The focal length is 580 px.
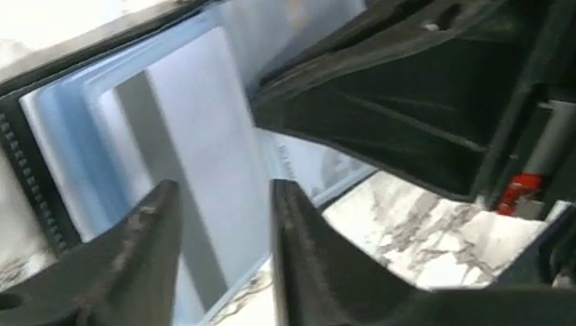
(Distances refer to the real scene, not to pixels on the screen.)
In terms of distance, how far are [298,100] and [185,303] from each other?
7.9cm

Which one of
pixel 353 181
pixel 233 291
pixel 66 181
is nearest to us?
pixel 66 181

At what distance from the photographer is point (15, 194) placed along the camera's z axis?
168 mm

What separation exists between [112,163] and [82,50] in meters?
0.04

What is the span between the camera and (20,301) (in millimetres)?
73

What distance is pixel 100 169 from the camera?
0.573 ft

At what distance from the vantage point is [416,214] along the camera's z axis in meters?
0.30

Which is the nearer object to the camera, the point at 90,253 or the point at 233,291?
the point at 90,253

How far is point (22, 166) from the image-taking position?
0.16 meters

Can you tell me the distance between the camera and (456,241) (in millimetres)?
334

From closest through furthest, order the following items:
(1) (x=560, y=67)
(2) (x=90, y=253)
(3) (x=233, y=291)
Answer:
(2) (x=90, y=253) → (1) (x=560, y=67) → (3) (x=233, y=291)

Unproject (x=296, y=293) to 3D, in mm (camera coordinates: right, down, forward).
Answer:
(1, 18, 84)

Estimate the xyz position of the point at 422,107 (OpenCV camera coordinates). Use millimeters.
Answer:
(42, -17, 182)

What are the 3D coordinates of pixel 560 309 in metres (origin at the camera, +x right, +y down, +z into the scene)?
(0.016, 0.009, 0.036)

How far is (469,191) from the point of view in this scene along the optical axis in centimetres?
18.8

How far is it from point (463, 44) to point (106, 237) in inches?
4.37

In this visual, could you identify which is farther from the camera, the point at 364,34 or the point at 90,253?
the point at 364,34

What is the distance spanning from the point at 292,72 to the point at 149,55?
49mm

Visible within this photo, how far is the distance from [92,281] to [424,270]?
26.1cm

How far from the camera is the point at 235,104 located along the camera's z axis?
0.662 feet

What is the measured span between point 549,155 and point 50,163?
5.64 inches

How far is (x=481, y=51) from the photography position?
16.3 centimetres
